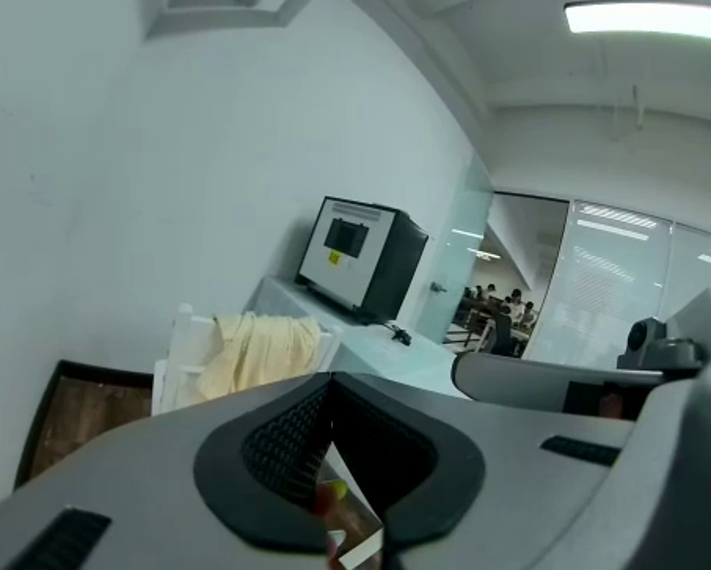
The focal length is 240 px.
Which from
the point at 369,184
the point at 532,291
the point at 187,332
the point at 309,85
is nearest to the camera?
the point at 187,332

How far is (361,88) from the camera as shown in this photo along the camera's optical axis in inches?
44.67

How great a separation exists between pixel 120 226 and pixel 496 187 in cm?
330.3

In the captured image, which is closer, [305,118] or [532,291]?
[305,118]

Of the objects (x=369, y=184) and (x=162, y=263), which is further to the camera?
(x=369, y=184)

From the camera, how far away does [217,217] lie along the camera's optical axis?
926 mm

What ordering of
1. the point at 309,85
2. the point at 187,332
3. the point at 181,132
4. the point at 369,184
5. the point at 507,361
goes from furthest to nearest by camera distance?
the point at 369,184, the point at 309,85, the point at 181,132, the point at 187,332, the point at 507,361

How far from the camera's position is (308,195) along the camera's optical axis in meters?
1.176

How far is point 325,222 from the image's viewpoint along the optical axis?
107.1 centimetres

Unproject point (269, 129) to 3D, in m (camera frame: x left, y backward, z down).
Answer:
(0.399, -0.920, -0.729)

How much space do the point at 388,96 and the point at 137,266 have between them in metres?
1.730

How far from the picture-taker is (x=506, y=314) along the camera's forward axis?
11.739 ft

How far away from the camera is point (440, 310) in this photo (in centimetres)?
251.4

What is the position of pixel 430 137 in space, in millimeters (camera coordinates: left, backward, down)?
(-630, -1651, -1164)

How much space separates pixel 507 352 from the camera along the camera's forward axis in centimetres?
329.8

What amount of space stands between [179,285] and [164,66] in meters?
0.965

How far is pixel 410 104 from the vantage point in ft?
4.625

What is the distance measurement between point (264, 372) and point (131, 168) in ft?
3.156

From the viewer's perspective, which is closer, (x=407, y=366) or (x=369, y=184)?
(x=407, y=366)

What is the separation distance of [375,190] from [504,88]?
8.148 feet

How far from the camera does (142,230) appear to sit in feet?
2.412

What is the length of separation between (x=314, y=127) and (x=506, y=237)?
11.070ft

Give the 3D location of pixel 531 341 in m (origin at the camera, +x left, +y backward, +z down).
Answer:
(-1.803, -2.175, 0.615)
